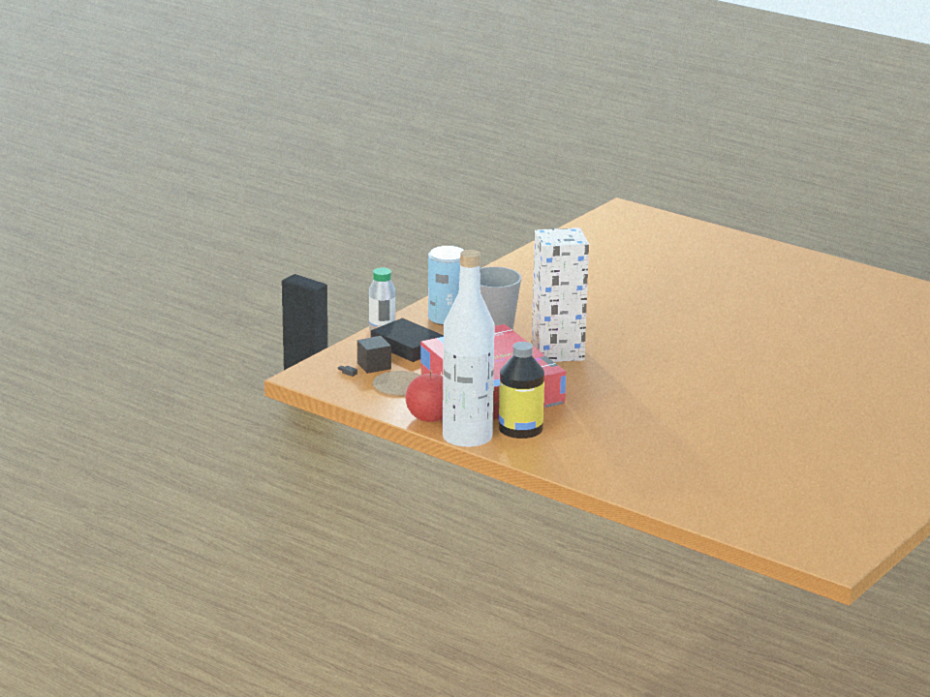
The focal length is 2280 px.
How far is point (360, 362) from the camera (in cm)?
369.7
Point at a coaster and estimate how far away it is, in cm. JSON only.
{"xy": [394, 382], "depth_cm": 364.1}
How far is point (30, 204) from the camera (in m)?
6.45
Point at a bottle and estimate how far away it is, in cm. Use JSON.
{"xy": [382, 299], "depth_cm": 378.8}
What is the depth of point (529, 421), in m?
3.47
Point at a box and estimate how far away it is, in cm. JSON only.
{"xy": [405, 338], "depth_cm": 374.4}
